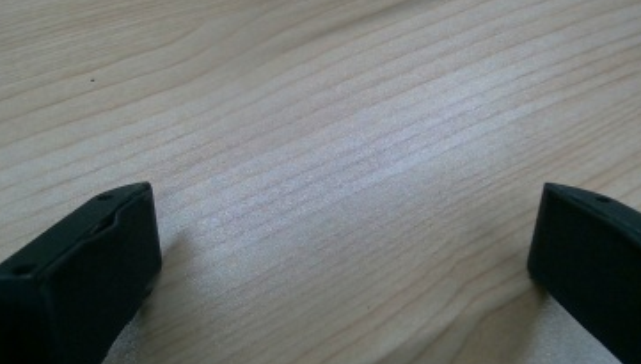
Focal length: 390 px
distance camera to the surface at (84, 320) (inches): 2.4
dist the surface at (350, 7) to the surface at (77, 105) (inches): 3.8
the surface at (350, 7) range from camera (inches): 5.4
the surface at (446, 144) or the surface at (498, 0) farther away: surface at (498, 0)
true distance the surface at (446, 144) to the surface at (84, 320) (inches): 3.9
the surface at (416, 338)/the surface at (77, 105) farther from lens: surface at (77, 105)
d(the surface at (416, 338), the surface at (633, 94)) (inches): 4.1
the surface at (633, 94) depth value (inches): 4.9
